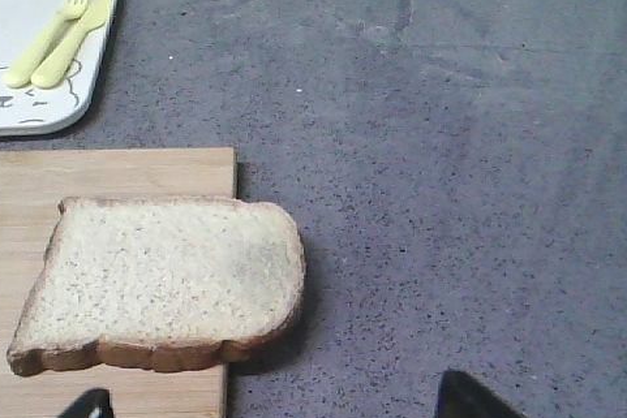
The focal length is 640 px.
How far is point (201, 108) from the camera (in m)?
0.497
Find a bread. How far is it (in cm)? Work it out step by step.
Location: (170, 284)
Edges: (33, 287), (303, 283)
Apparent size = sqrt((303 - 33)^2 + (287 - 283)^2) = 270 px
Physical size ≈ 13.8 cm
Depth = focal length * physical size / apparent size = 640 * 13.8 / 270 = 32.7 cm
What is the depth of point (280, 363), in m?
0.333
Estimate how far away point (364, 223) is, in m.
0.403
